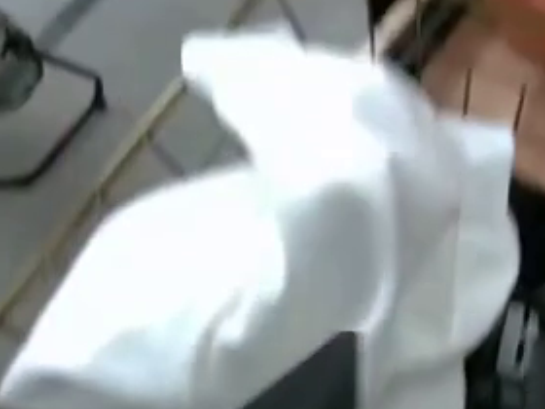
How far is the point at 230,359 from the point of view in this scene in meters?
0.16

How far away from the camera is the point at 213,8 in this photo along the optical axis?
65.26 inches

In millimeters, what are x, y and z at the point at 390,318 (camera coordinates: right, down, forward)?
(31, 29, 160)

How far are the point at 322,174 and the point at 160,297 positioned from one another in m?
0.06

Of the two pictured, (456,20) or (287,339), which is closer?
(287,339)

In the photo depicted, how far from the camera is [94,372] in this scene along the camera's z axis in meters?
0.17

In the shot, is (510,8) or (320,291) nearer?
(320,291)

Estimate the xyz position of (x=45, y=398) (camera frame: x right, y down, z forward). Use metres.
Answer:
(-0.061, 0.053, 0.180)

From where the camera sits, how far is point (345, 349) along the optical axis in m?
0.10

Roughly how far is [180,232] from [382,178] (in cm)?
6.3

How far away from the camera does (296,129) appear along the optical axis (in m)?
0.18

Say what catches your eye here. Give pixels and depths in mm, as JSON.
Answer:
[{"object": "white cloth", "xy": [287, 279], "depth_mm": 159}]

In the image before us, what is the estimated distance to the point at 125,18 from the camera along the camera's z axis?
1.73 m

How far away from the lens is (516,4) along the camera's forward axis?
1.076ft

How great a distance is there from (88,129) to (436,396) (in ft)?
4.97

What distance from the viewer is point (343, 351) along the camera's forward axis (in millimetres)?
95

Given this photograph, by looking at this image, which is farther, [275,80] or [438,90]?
[438,90]

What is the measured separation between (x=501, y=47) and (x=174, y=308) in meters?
0.28
